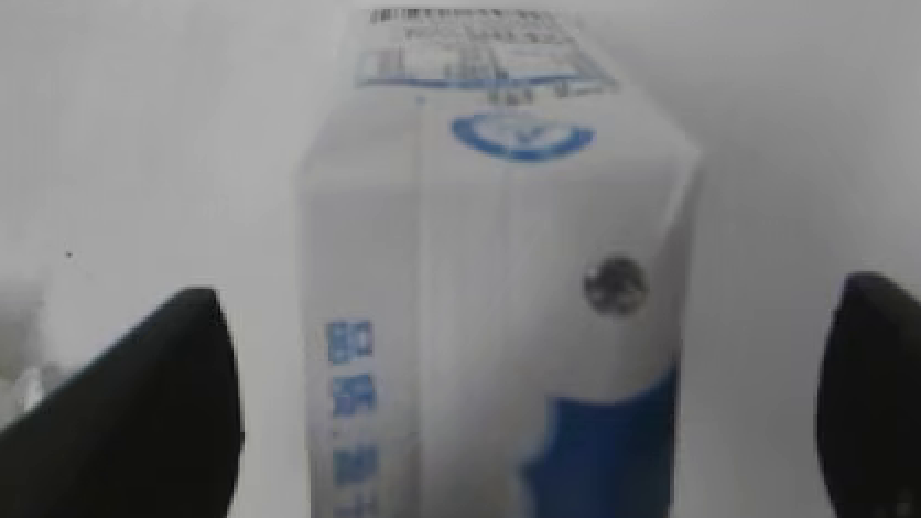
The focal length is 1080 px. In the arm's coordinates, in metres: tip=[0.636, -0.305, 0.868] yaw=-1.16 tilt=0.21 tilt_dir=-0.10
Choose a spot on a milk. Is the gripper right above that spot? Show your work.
Milk: at (477, 210)
Going straight down, the gripper lands at: (538, 372)
Offset right in the picture ~ -0.009 m
Offset up in the picture ~ 0.026 m
Picture right, in the arm's axes = (cos(yaw), sin(yaw)) = (cos(-1.16), sin(-1.16)) = (0.399, -0.917)
Picture up, in the arm's axes = (-sin(yaw), cos(yaw)) = (0.917, 0.399)
Move = offset right * picture right + offset up * picture up = -0.009 * (0.399, -0.917) + 0.026 * (0.917, 0.399) = (0.020, 0.019) m
Target = tip + move = (0.636, -0.305) + (0.020, 0.019) = (0.656, -0.286) m
Length of the move = sqrt(0.020**2 + 0.019**2) = 0.028 m
Lined up (within 0.02 m)? 0.028 >= 0.02, so no
